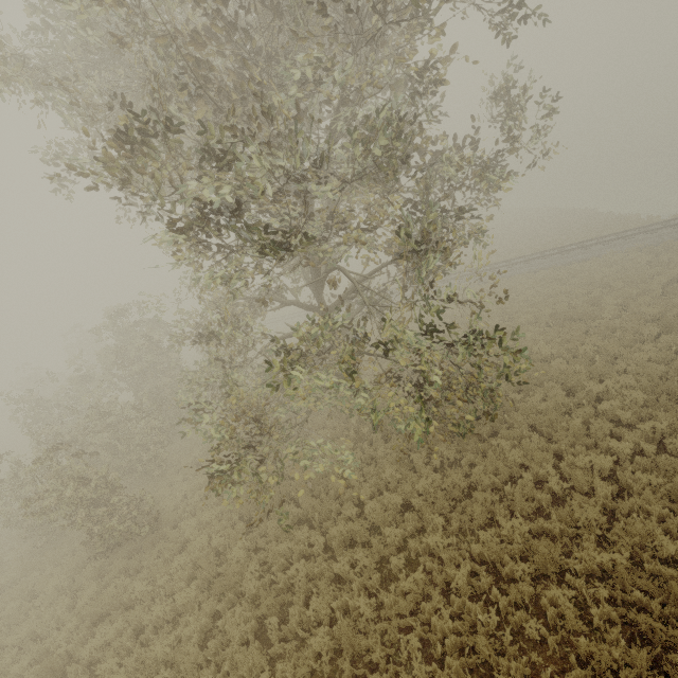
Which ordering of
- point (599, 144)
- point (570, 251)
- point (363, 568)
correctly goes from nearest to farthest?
1. point (363, 568)
2. point (570, 251)
3. point (599, 144)

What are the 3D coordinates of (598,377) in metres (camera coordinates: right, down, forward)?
(9.20, 1.37, 12.04)

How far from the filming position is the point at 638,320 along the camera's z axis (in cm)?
1425

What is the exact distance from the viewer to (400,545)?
8711 mm

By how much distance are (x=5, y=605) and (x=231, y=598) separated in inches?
335

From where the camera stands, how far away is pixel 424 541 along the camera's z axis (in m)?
8.36

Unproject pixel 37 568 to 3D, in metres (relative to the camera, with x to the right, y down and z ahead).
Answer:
(-10.96, 8.34, 12.33)

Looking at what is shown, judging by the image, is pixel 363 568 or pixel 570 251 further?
pixel 570 251

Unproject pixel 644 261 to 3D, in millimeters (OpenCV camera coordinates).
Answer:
(17144, -4368, 19016)

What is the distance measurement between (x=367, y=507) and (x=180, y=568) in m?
5.87

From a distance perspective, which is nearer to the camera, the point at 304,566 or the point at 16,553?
the point at 304,566

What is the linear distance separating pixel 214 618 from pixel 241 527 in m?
2.36

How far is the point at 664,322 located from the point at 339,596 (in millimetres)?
14931

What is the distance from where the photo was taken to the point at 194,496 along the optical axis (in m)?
12.7

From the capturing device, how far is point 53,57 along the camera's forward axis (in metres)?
8.94

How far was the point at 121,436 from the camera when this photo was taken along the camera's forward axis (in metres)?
15.0

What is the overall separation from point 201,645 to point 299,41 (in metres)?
12.4

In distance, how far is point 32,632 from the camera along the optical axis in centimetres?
999

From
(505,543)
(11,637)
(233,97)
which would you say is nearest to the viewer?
(233,97)

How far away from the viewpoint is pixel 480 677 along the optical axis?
234 inches

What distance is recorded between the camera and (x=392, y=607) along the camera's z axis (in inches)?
290

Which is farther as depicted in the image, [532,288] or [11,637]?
[532,288]
